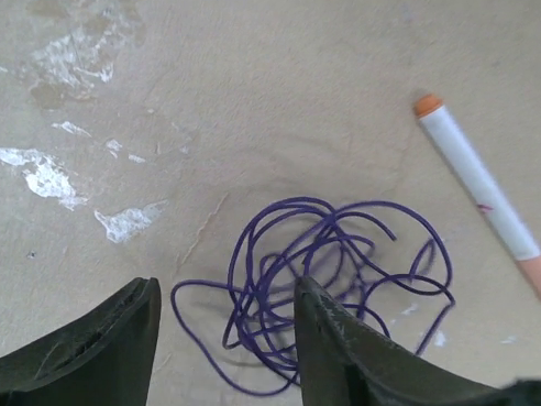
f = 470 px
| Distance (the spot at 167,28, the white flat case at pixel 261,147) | White flat case not found. |
| pixel of the white pen | 485,198 |
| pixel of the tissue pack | Not found. |
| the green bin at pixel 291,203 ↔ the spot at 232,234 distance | Not found. |
| estimated depth of the spot at 39,157 | 19 cm. |
| sensor-to-spot at 388,304 distance | 22 cm. |
